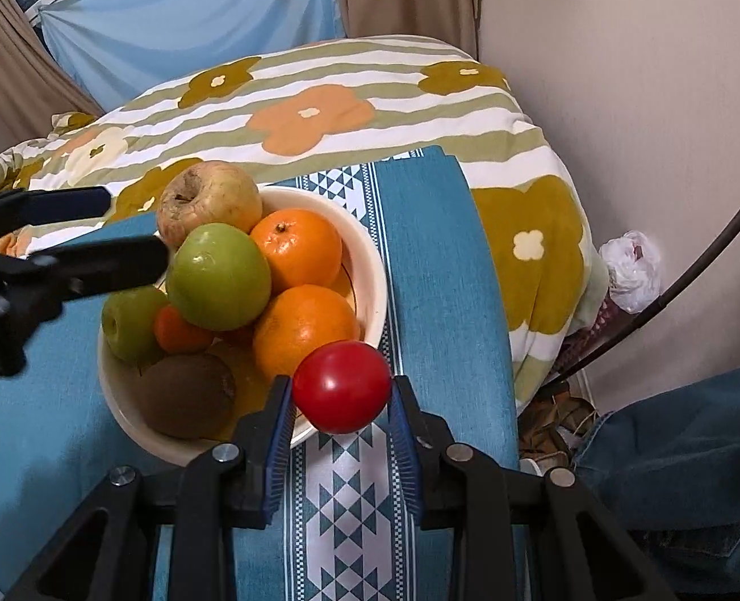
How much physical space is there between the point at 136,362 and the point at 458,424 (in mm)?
199

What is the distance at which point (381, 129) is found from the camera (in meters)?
0.630

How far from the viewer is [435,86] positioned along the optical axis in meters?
0.701

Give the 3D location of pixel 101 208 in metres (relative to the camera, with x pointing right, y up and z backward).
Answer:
(-0.153, 0.054, -0.151)

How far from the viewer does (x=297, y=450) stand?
18.0 centimetres

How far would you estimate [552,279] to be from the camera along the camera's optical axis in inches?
17.32

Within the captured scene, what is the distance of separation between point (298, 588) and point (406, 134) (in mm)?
679

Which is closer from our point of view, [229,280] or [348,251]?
[229,280]

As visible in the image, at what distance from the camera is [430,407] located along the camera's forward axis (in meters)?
0.184

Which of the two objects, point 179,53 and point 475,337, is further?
point 179,53

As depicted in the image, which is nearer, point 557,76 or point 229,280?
point 229,280

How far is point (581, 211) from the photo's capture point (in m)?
0.487

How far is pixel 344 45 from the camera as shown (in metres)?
0.848

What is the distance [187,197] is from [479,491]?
21.3 centimetres

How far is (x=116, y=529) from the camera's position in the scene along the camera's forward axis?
43 millimetres

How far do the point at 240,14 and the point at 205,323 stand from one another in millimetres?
1460

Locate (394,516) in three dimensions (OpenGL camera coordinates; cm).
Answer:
(1.5, -11.3, -15.8)

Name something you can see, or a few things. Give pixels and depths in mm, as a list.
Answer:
- teal patterned cloth (446,262): 228 mm
- cream bowl (375,273): 195 mm
- red tomato (341,384): 104 mm
